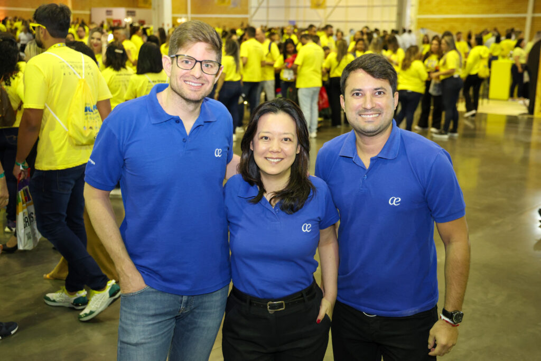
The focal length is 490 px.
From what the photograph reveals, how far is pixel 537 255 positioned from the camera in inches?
173

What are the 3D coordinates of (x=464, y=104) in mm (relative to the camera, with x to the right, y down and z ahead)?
(5556, -2183, 14047)

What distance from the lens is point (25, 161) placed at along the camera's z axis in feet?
11.6

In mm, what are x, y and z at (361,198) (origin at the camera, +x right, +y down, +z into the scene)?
(341, 67, 1833)

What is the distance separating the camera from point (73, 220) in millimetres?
3420

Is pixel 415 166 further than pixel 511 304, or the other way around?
pixel 511 304

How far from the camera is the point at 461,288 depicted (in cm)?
181

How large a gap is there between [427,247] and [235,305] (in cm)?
76

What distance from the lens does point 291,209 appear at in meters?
1.74

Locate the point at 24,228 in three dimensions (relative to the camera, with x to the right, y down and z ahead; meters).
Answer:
(-1.71, 0.33, 3.39)

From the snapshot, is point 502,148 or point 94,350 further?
point 502,148

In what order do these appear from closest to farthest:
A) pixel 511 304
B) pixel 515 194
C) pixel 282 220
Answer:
pixel 282 220, pixel 511 304, pixel 515 194

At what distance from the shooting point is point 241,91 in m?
8.48

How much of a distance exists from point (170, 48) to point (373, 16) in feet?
78.5

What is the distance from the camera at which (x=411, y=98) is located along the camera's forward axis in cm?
870

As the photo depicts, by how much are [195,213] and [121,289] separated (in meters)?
0.39

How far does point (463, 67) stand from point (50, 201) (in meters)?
10.3

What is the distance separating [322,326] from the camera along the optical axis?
1802 millimetres

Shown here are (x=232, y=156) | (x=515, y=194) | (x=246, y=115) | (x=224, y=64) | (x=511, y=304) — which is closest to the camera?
(x=232, y=156)

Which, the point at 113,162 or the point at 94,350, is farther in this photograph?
the point at 94,350

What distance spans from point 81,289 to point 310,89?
623 cm

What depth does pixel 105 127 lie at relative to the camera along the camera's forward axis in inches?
68.6

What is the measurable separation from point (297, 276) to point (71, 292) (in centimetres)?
224
